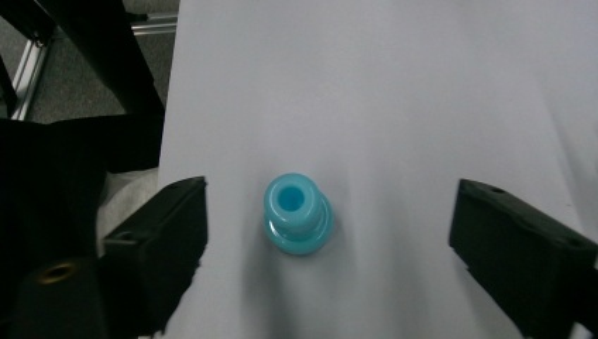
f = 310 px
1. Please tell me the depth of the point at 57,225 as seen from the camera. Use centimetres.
Around 19.6 centimetres.
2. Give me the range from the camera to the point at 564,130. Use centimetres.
Approximately 13.4 centimetres.
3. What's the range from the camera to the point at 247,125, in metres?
0.147 metres, roughly.
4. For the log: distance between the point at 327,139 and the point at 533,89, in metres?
Around 0.100 metres, point to point.
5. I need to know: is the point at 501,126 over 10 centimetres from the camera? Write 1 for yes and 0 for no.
1
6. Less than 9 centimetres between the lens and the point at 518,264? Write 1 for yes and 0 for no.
1
